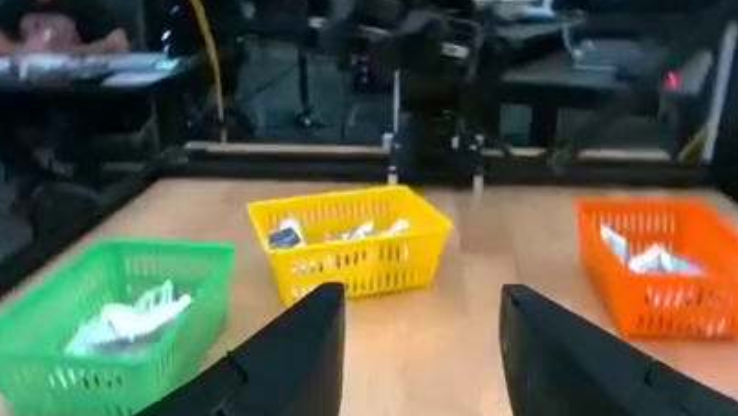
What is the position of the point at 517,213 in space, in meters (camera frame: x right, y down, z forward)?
(0.164, 0.006, 0.656)

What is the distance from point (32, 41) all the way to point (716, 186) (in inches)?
92.34

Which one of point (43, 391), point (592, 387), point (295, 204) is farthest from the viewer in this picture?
point (295, 204)

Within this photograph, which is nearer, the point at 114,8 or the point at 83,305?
the point at 83,305

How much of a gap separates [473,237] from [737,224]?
290mm

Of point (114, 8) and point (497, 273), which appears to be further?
point (114, 8)

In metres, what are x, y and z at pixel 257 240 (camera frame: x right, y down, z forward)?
(-0.111, 0.033, 0.592)

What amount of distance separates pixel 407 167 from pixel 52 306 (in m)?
0.45

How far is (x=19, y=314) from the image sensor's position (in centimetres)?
36.9

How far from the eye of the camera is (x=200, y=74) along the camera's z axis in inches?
88.56

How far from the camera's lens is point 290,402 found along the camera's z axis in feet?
0.21

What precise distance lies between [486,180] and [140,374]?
51.4 cm

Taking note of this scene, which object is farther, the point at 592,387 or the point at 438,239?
the point at 438,239

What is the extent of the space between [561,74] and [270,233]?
2.763 ft

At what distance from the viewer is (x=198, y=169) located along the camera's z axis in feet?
2.61

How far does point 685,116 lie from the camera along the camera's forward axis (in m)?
0.74

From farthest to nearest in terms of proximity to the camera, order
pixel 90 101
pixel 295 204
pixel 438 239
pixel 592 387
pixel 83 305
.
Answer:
pixel 90 101, pixel 295 204, pixel 438 239, pixel 83 305, pixel 592 387

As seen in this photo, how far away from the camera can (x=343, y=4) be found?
0.59 m

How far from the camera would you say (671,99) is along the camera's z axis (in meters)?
0.73

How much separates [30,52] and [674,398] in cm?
258.3

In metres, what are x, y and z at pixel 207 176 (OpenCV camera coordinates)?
(-0.215, -0.041, 0.792)

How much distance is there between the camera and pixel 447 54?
1.865 feet

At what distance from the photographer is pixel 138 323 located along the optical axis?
16.20 inches
